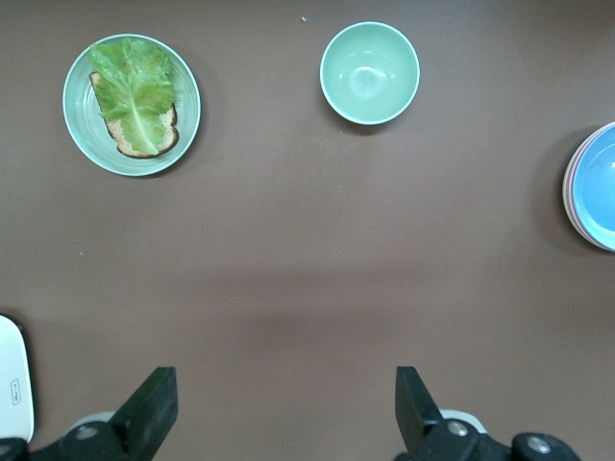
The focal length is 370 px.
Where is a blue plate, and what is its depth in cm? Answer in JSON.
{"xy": [594, 173], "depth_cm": 55.3}
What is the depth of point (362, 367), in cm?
59.7
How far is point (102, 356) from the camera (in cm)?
59.9
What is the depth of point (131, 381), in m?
0.603
